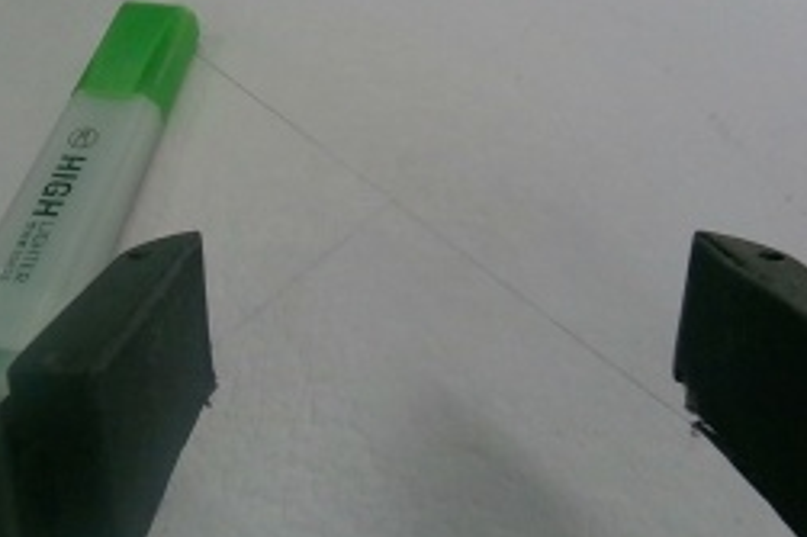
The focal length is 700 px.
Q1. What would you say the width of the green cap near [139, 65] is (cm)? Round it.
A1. 2 centimeters or so.

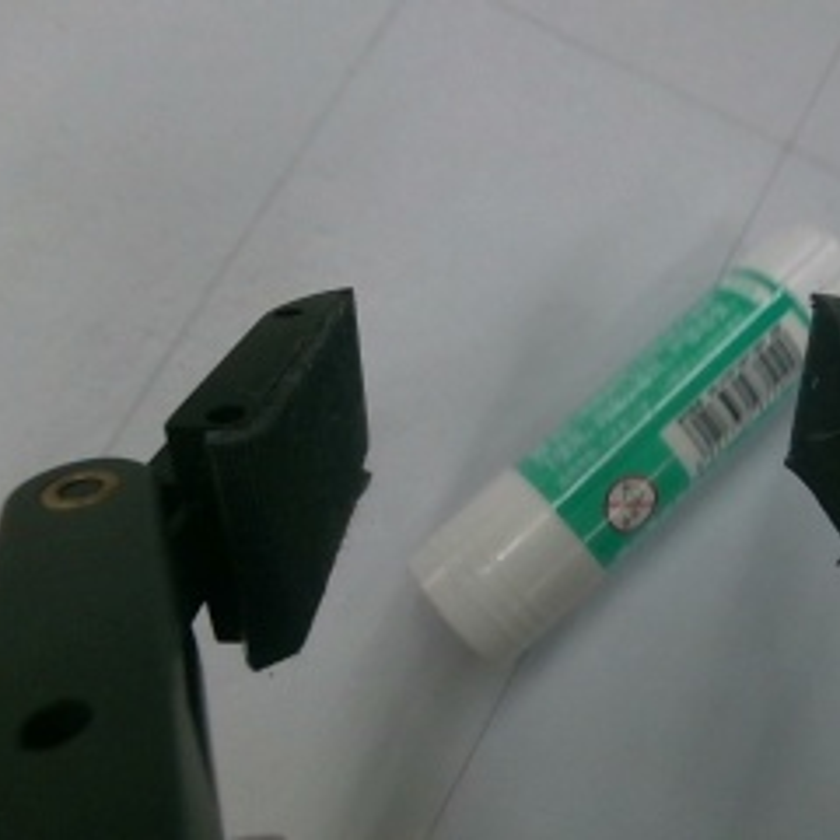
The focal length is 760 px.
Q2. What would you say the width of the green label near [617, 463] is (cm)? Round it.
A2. 2 centimeters or so.

